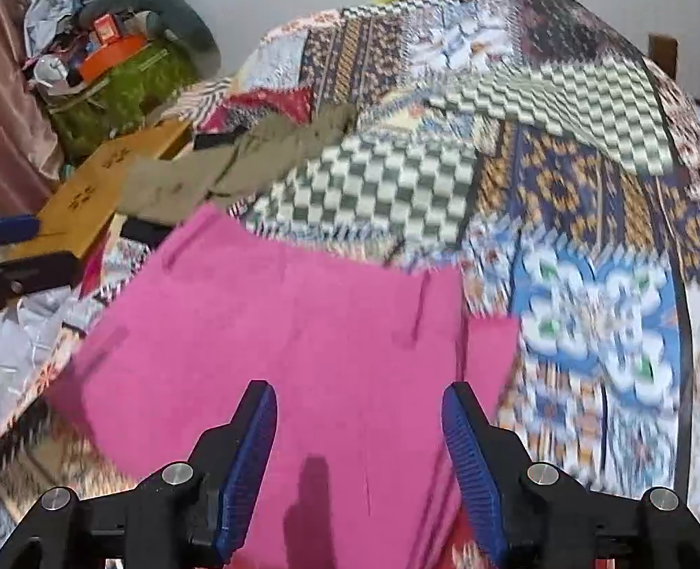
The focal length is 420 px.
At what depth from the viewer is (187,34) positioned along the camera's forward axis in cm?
143.2

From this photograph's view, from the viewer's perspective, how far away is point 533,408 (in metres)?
0.188

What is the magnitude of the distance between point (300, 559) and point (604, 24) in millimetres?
707

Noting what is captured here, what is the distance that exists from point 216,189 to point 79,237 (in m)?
0.340

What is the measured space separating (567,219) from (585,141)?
4.10 inches

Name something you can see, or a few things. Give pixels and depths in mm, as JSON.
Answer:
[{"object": "folded bright-pink fabric pants", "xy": [300, 357], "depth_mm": 206}, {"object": "patchwork-quilted bed", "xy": [609, 220], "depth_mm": 302}]

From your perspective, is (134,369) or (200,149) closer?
(134,369)

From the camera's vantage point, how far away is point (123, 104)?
1339 mm

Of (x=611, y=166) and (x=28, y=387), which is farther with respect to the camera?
(x=28, y=387)

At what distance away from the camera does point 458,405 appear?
0.101 metres

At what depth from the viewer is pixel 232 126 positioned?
64.0 centimetres

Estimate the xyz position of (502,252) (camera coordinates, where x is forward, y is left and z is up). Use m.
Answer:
(0.302, -0.113, 0.024)

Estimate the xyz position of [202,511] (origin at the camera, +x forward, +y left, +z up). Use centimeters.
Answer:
(6.8, 2.8, -4.2)

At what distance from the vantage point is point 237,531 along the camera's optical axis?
7.1 cm

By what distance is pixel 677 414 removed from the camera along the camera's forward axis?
0.620 feet

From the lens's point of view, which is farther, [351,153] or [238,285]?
[351,153]

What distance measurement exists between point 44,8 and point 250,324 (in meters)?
2.175

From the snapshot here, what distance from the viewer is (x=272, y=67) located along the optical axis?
2.294 feet
